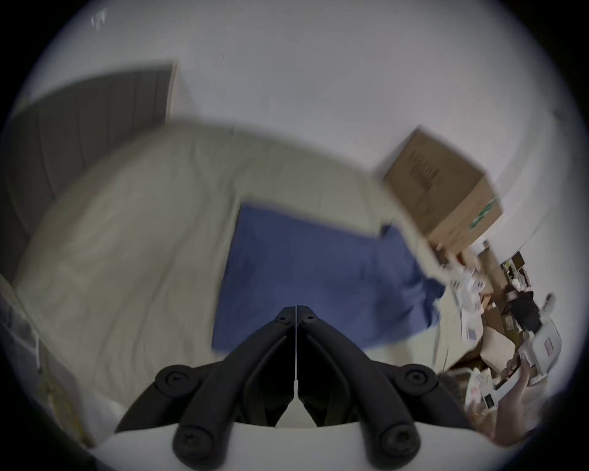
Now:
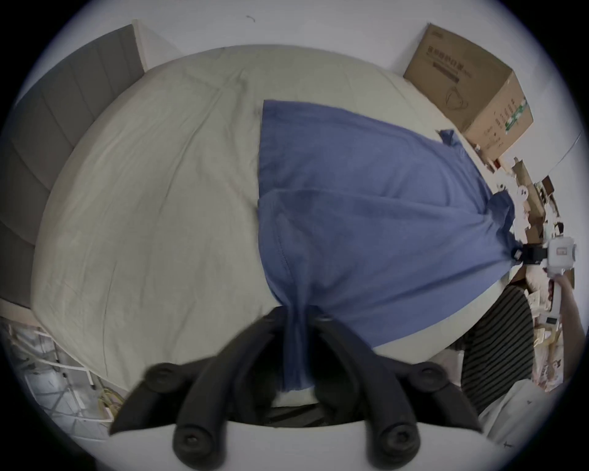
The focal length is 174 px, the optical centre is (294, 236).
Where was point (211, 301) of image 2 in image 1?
[179, 360]
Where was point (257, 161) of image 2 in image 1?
[221, 277]
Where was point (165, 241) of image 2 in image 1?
[155, 316]
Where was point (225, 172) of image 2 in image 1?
[199, 280]
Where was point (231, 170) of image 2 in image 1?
[203, 280]
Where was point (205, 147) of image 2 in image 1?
[189, 251]
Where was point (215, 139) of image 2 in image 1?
[197, 246]
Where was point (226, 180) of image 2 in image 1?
[199, 287]
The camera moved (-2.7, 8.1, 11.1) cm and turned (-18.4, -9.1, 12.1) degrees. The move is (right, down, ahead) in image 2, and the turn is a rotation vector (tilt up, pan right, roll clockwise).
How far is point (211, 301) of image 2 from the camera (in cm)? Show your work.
Same point in image 1: (179, 360)
Lens distortion: too large to triangulate
Estimated depth ≈ 12.9 cm
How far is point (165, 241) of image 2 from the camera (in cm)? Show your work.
Same point in image 1: (155, 316)
Lens distortion: too large to triangulate
Estimated depth ≈ 13.9 cm
